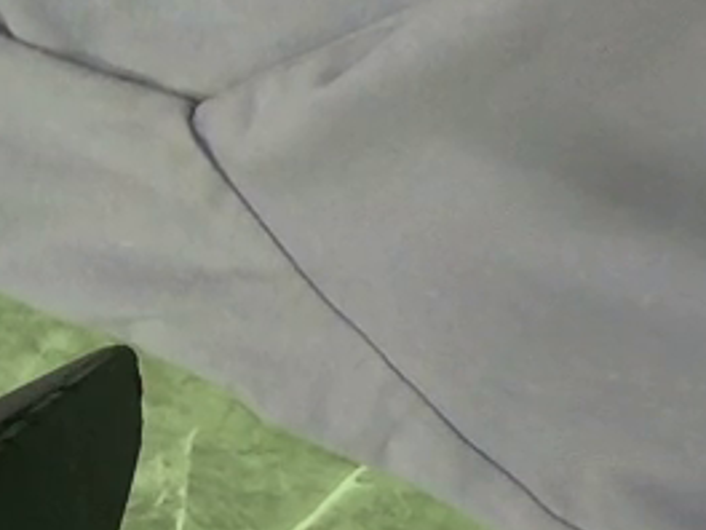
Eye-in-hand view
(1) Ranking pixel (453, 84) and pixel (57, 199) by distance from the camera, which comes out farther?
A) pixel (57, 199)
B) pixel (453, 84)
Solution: A
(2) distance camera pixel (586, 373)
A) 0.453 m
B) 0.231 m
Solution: B
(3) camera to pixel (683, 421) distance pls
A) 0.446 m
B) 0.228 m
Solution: B
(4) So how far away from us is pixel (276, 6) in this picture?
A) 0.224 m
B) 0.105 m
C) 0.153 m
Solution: A
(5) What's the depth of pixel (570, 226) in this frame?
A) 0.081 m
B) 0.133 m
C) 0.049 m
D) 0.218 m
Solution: D
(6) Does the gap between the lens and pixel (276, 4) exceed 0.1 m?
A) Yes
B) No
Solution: A
